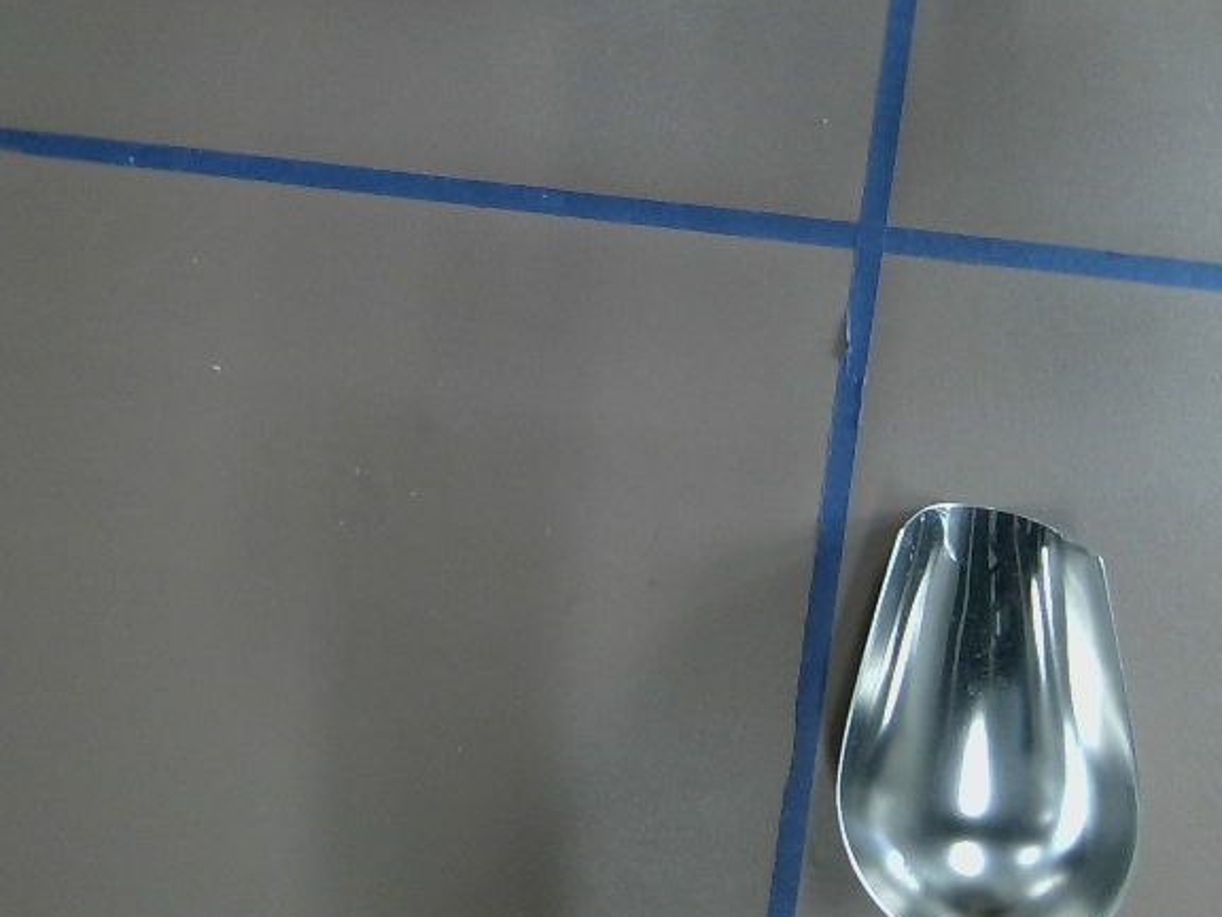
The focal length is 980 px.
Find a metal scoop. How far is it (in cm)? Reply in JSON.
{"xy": [989, 741], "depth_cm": 33.5}
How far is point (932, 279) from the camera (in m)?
0.361
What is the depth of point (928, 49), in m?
0.364
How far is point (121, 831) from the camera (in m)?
0.379
